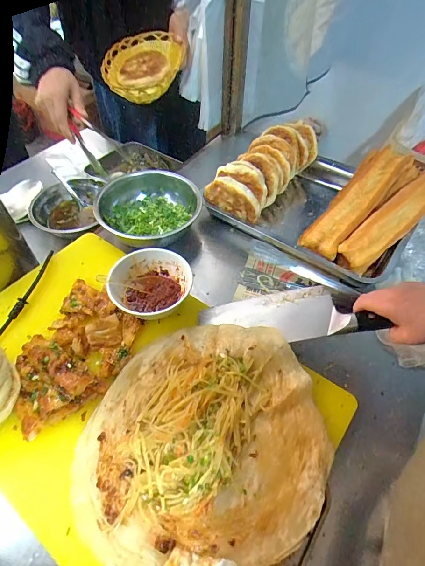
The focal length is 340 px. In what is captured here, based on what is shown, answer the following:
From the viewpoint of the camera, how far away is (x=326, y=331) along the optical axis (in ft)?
1.557

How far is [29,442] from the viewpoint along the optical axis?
0.429 metres

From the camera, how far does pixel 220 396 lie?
0.453 m

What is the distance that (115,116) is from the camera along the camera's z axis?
38.82 inches

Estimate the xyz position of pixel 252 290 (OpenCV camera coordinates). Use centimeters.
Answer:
(7.0, 1.3, 59.9)

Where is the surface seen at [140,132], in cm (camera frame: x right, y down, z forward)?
(-20.9, -43.7, 99.4)

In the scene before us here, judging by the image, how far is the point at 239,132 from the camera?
0.918m

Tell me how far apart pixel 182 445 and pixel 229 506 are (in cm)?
8.3

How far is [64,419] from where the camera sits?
442 mm

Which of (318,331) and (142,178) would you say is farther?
(142,178)

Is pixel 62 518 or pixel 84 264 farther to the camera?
pixel 84 264

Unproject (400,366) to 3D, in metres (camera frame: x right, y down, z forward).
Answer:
(0.281, 0.126, 0.515)

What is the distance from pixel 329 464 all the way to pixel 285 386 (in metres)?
0.103

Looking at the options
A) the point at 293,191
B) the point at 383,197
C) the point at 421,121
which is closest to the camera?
the point at 383,197

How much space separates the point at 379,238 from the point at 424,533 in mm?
450

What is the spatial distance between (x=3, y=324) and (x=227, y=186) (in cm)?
43.8

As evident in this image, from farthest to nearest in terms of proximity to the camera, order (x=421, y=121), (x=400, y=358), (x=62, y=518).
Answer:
(x=421, y=121)
(x=400, y=358)
(x=62, y=518)

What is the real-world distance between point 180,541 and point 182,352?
0.219 metres

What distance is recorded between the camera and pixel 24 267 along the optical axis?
643 mm

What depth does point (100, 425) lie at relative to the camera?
43.6 centimetres

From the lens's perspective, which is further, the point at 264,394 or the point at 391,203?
the point at 391,203

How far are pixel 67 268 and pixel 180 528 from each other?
1.412ft

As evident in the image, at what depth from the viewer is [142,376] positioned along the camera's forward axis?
47.9cm
